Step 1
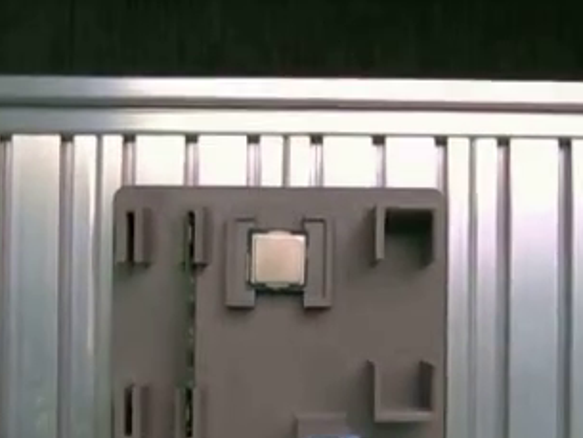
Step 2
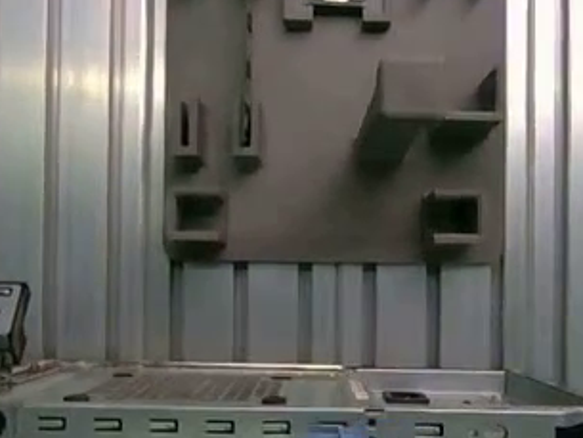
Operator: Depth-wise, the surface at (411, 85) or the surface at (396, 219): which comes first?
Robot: the surface at (411, 85)
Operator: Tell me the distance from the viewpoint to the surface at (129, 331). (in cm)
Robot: 46.3 cm
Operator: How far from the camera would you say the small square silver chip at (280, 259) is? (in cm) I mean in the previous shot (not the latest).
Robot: 45.7 cm
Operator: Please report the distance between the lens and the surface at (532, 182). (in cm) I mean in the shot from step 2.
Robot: 47.1 cm
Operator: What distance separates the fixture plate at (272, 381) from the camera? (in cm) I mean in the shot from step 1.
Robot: 46.1 cm
